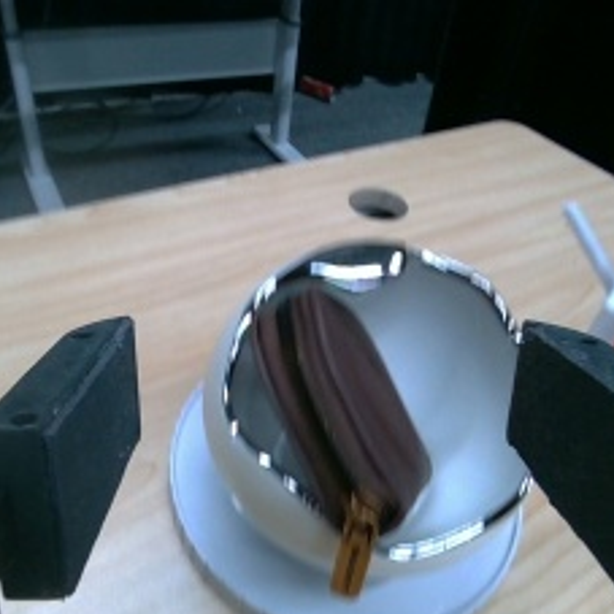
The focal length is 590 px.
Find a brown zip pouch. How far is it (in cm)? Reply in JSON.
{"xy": [352, 439], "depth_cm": 18.2}
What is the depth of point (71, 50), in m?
1.499
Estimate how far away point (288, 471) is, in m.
0.195
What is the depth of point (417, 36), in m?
2.284
